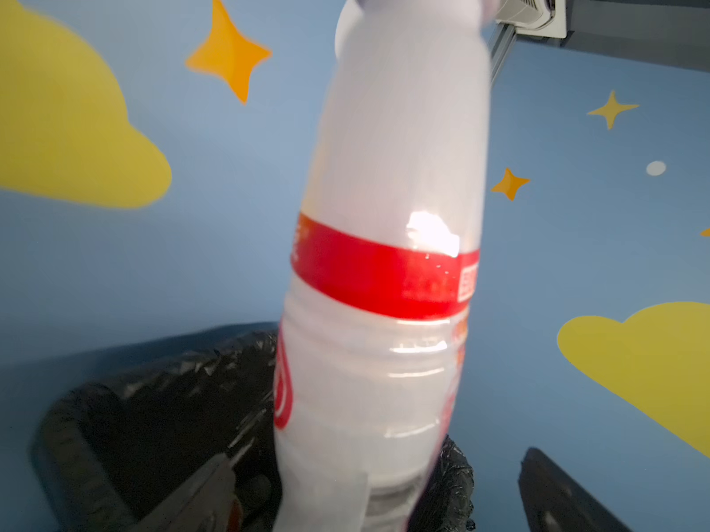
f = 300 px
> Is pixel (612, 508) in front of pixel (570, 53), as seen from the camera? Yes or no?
Yes.
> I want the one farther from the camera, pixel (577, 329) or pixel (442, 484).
The more distant is pixel (577, 329).
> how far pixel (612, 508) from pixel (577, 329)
Approximately 27.0 cm.
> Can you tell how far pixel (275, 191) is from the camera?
That's 36.2 cm.
